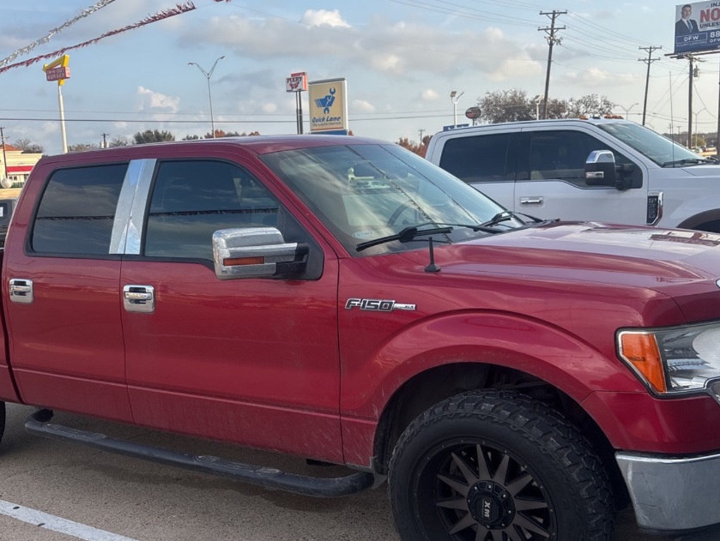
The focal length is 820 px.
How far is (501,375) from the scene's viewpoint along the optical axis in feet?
11.3

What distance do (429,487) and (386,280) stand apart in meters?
0.84

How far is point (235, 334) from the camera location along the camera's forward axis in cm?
369

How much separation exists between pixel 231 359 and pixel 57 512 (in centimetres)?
150

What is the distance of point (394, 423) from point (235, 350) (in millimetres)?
793

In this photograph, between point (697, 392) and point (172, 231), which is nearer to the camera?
point (697, 392)

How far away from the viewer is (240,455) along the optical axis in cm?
495

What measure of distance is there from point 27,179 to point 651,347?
369 centimetres

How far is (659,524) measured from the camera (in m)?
2.90

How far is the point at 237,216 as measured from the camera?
3.86 m

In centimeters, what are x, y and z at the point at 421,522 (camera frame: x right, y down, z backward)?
(24, 100, -325)

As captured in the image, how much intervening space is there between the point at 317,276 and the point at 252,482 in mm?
1011

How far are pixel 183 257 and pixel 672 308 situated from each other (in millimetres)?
2201

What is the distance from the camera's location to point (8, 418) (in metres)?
6.29

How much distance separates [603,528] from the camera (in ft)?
9.64

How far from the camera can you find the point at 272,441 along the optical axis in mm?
3713

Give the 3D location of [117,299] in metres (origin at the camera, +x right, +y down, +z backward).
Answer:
(-1.23, 0.15, -4.08)

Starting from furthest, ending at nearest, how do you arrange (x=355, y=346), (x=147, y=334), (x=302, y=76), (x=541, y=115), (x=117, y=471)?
1. (x=541, y=115)
2. (x=302, y=76)
3. (x=117, y=471)
4. (x=147, y=334)
5. (x=355, y=346)

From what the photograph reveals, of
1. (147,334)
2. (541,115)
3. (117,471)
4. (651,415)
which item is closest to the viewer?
(651,415)

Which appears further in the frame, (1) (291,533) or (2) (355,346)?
(1) (291,533)

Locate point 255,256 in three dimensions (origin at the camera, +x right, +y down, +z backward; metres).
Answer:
(-0.42, -0.05, -3.26)

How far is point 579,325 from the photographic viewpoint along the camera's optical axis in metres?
2.93

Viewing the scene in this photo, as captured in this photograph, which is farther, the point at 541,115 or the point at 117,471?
the point at 541,115
